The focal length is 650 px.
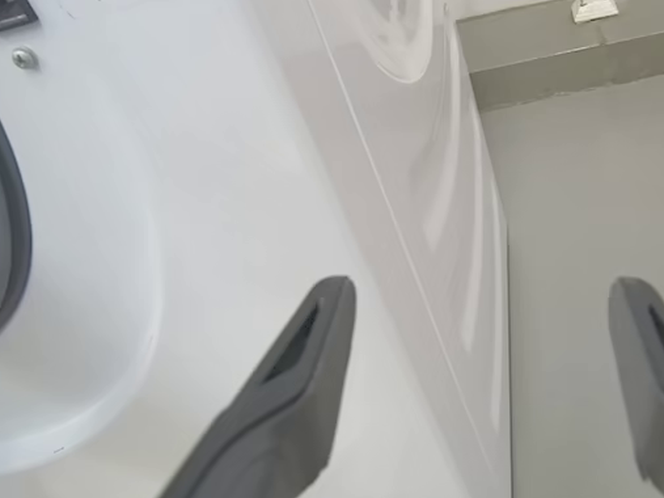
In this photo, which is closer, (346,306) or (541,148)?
(346,306)

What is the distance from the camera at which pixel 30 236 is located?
33.0 centimetres

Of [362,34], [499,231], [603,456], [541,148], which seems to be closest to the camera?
[362,34]

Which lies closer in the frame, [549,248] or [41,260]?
[41,260]

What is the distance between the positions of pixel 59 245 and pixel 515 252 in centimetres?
52.0

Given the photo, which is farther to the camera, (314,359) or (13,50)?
(13,50)

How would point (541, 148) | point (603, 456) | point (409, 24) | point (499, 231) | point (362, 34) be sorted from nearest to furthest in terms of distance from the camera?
point (362, 34), point (409, 24), point (603, 456), point (499, 231), point (541, 148)

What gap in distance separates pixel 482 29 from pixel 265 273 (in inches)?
35.19

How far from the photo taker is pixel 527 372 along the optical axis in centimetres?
59.5

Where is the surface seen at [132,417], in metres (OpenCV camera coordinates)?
(-0.102, 0.088, 0.375)

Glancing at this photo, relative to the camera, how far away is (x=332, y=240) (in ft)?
0.87

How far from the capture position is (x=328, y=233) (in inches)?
10.40

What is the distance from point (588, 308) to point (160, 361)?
0.44 m

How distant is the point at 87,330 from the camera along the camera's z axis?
0.36 m

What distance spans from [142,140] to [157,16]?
2.08 inches

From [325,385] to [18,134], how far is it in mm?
242

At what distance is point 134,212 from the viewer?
11.43 inches

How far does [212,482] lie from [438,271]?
1.041 feet

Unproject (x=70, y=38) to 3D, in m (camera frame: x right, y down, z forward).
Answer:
(-0.093, -0.076, 0.248)

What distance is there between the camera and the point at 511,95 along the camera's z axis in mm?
958

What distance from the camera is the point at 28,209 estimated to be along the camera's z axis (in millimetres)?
317

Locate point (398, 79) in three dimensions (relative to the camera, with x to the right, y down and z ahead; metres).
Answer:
(0.038, -0.098, 0.367)

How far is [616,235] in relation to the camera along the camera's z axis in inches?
26.80
